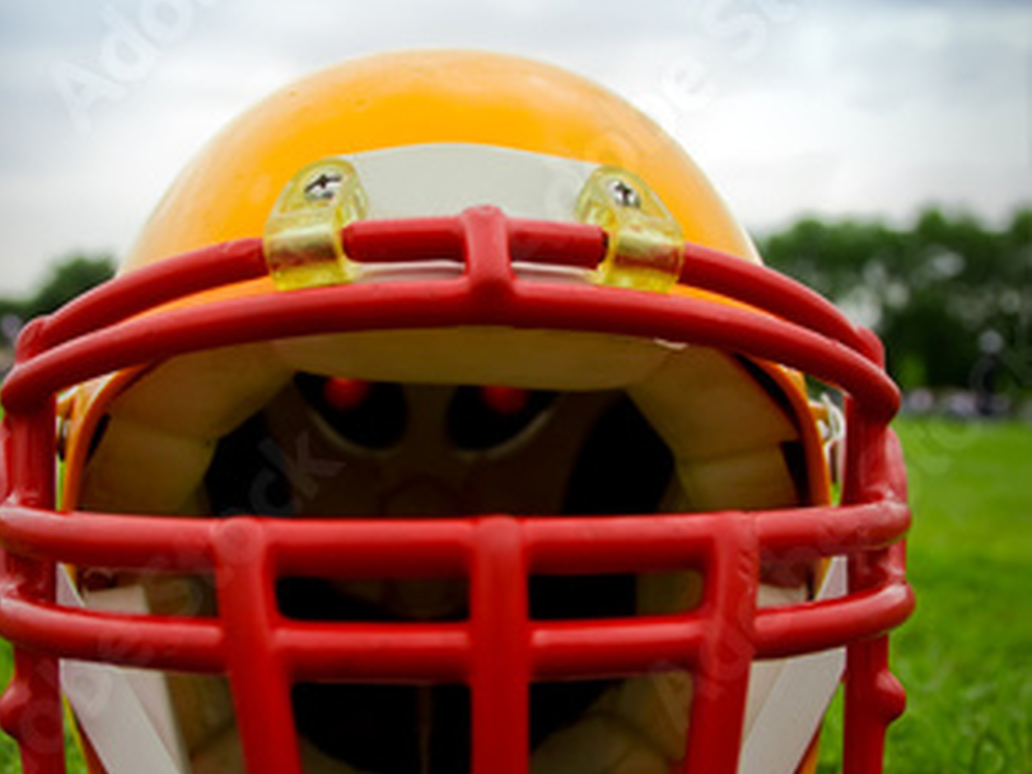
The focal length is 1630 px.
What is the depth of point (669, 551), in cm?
36.0
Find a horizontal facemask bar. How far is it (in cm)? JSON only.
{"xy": [446, 306], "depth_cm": 37.2}
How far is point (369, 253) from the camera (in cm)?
38.4
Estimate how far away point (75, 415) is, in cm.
45.0
